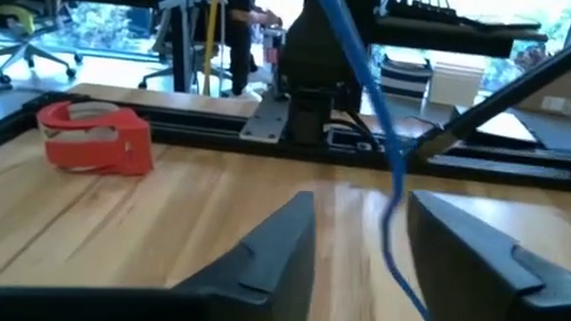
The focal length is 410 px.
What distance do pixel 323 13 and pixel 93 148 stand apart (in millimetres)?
292

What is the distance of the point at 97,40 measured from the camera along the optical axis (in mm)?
3245

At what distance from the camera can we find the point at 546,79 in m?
0.430

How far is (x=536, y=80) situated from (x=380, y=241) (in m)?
0.253

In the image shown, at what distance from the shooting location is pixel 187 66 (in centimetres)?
224.1

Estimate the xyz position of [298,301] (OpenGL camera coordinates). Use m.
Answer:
(0.003, -0.027, -0.081)

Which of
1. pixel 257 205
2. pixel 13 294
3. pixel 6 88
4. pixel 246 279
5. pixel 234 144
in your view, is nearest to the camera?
pixel 13 294

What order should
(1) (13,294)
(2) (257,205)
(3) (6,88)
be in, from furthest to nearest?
(3) (6,88) → (2) (257,205) → (1) (13,294)

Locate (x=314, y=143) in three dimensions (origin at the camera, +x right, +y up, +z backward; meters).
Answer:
(0.038, 0.022, -0.527)

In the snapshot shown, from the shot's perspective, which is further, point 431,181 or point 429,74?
point 429,74

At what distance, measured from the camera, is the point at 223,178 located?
477mm

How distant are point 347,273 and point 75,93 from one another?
53.2 centimetres

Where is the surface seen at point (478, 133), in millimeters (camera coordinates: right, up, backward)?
(268, 38, -551)

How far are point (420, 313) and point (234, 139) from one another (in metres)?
0.303

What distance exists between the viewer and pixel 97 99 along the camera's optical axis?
607 millimetres

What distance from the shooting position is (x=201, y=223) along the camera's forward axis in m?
0.402

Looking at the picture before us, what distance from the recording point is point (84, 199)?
0.428 meters

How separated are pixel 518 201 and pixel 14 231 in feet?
1.696

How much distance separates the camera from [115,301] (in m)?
0.037

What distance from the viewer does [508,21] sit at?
0.798 metres

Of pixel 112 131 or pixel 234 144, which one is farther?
pixel 234 144

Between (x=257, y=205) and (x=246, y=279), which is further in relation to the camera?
(x=257, y=205)

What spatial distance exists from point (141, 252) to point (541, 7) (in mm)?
3198
